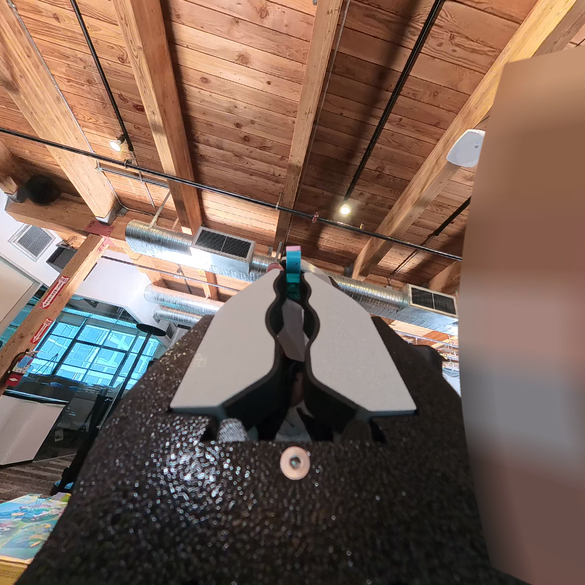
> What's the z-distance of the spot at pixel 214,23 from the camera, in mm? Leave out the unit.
1789
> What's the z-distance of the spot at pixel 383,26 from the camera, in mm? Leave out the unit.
1654
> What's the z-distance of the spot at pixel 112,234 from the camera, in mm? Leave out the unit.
3480
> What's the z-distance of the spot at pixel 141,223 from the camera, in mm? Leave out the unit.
2934
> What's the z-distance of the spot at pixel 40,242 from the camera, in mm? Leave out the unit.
3942
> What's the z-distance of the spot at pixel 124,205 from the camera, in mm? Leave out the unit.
3672
